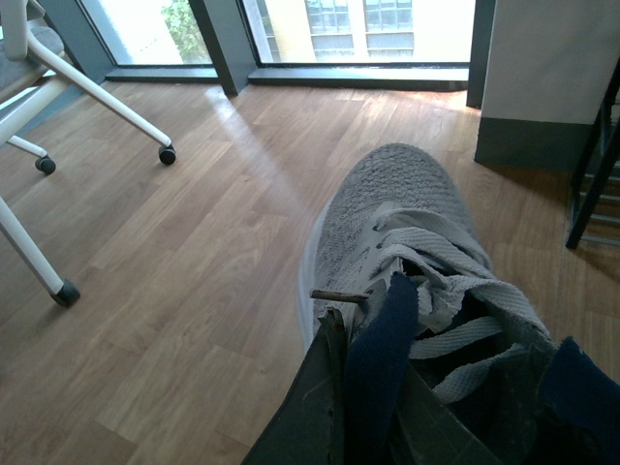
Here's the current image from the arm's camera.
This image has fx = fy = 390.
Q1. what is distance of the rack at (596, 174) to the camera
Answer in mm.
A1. Estimated at 572 mm.

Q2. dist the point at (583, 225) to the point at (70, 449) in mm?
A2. About 957 mm.

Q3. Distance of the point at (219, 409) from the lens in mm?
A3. I'd say 640 mm.

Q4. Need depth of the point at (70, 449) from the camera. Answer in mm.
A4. Depth: 668 mm.

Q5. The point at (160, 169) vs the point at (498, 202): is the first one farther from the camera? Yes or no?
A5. yes

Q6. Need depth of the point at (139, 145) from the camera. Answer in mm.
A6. About 1420 mm from the camera.

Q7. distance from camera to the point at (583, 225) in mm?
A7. The point at (583, 225) sits about 636 mm away.

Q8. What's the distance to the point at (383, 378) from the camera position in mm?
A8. 64 mm, roughly.

